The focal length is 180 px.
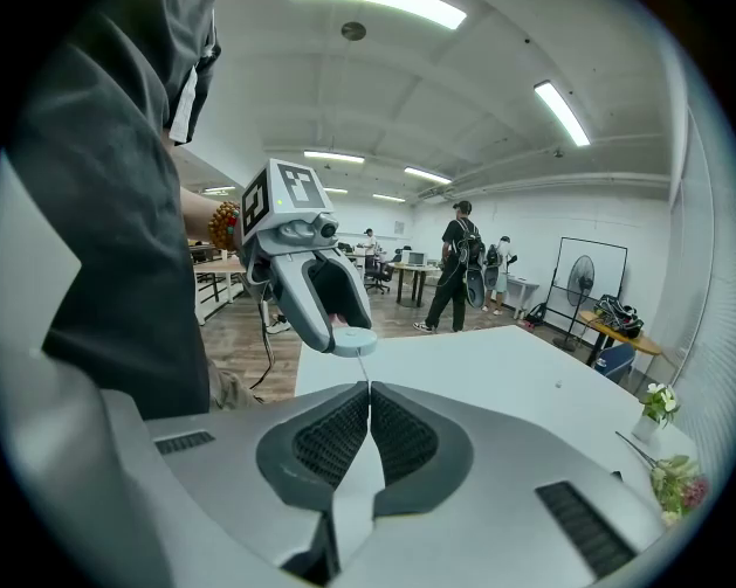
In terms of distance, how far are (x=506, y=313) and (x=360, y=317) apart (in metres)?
4.291

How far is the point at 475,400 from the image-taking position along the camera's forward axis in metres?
0.335

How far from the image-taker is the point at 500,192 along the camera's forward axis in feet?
11.420

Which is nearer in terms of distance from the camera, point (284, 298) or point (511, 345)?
point (284, 298)

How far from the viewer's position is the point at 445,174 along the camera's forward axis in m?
4.646

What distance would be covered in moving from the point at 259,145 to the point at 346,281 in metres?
5.319

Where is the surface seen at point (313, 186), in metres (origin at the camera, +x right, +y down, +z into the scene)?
(-0.061, -0.119, 0.175)

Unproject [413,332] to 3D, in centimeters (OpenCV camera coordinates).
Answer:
(61.8, 52.4, 232.8)

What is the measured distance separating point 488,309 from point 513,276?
948 millimetres

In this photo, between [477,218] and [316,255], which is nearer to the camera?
[316,255]

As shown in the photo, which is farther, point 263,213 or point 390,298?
point 390,298

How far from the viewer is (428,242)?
233.87 inches

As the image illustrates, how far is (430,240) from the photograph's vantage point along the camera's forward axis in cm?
588.7

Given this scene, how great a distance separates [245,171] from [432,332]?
16.379ft

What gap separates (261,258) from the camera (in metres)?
0.159

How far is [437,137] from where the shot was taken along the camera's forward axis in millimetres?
3042

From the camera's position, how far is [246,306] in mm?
2759

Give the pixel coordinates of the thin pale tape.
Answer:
[364,371]
